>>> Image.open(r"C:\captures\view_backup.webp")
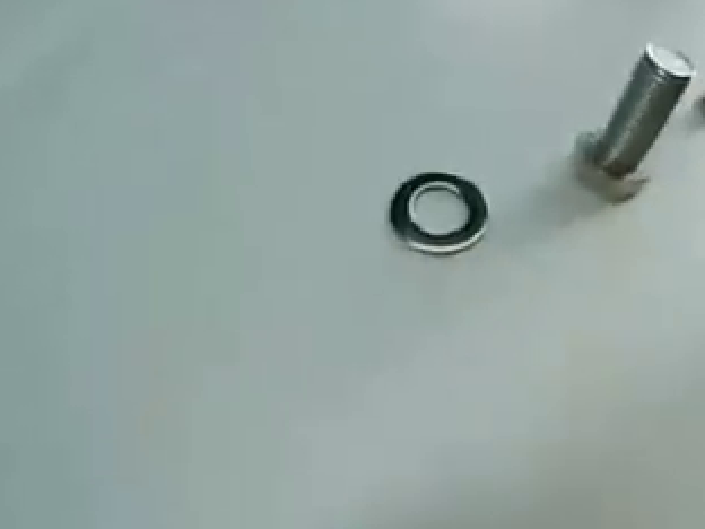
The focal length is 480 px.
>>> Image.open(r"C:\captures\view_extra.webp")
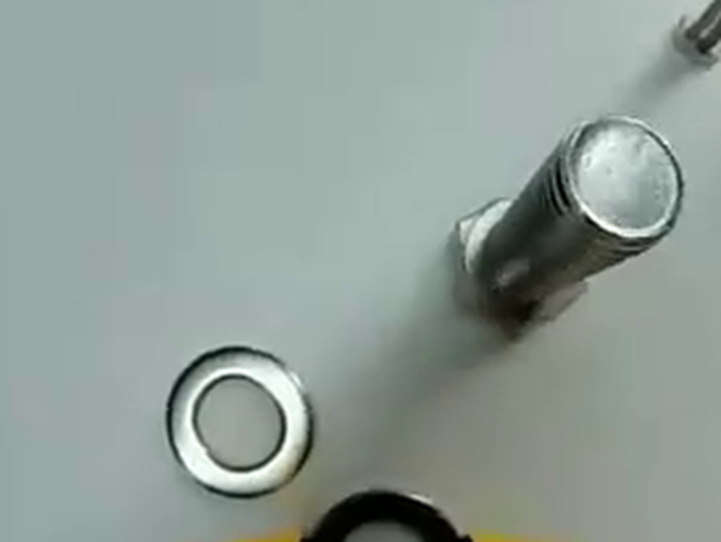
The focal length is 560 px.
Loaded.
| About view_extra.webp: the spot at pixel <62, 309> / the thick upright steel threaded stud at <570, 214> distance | 5.1 in |
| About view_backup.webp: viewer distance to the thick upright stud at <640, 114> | 5.4 in |
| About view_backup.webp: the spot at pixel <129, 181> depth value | 8.3 in |
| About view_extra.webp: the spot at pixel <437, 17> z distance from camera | 5.8 in |
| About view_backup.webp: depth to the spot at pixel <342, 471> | 5.6 in |
